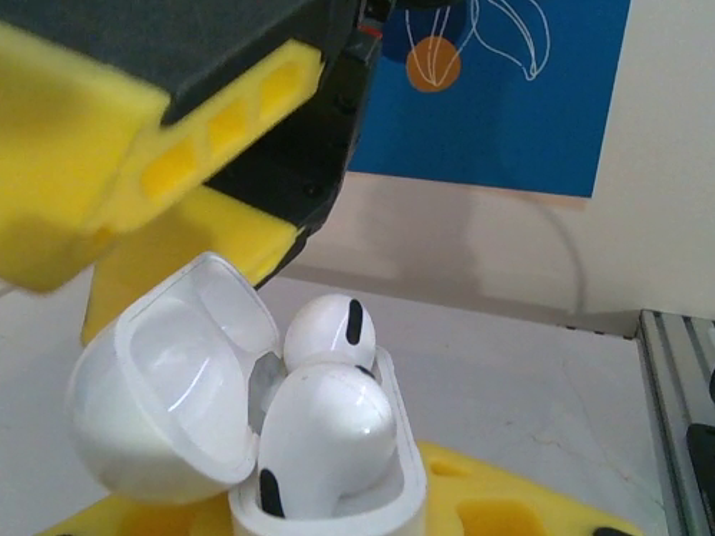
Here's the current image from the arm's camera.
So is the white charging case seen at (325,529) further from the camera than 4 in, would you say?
No
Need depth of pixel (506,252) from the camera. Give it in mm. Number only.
697
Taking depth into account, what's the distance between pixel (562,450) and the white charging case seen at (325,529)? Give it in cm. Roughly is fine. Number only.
45
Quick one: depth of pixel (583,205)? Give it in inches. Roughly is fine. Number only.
25
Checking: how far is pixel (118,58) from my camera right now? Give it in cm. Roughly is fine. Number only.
7
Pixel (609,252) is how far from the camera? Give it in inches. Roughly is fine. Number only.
26
